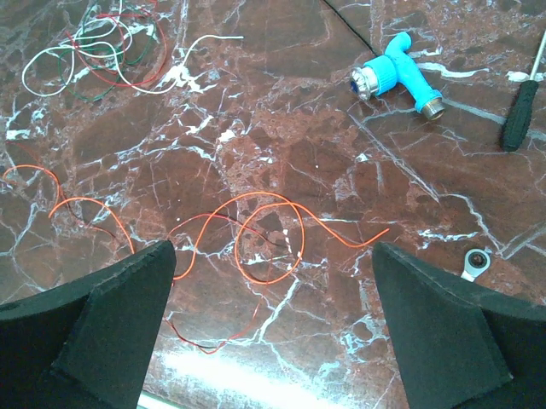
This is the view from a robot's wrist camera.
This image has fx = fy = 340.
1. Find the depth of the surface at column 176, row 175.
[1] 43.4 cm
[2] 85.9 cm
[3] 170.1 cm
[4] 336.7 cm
[1]
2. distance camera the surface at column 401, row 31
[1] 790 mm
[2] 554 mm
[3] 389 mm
[3]
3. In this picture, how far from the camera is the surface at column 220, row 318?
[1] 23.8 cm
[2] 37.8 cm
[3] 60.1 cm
[2]
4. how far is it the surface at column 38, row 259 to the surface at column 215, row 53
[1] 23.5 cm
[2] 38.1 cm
[2]
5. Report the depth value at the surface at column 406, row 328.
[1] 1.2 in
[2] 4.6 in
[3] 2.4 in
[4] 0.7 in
[2]
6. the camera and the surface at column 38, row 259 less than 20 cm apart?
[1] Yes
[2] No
[2]
